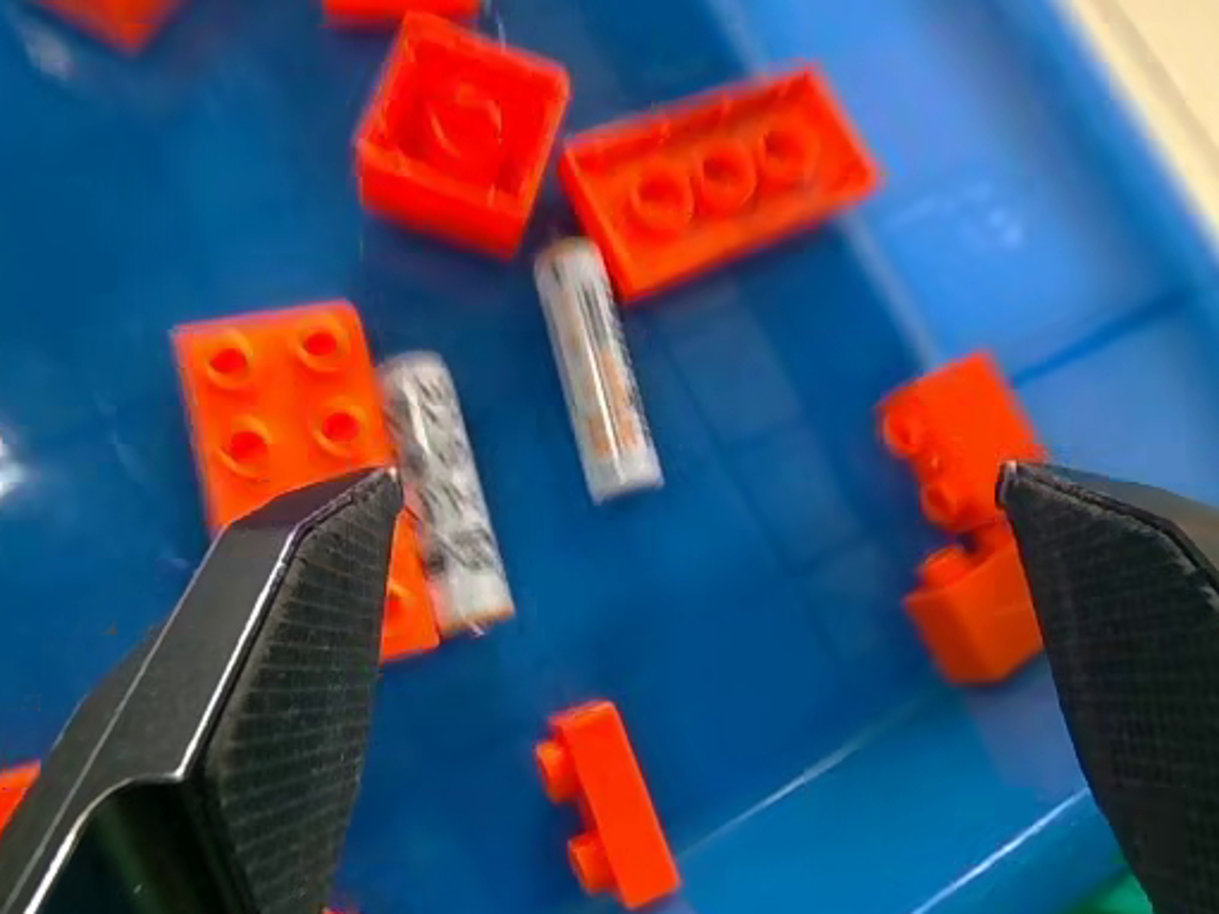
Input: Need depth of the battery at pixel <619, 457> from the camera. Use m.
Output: Approximately 0.163 meters.
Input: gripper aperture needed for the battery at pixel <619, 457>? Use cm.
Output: Approximately 1.2 centimeters.
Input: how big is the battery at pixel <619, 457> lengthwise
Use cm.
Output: Approximately 4.7 centimeters.
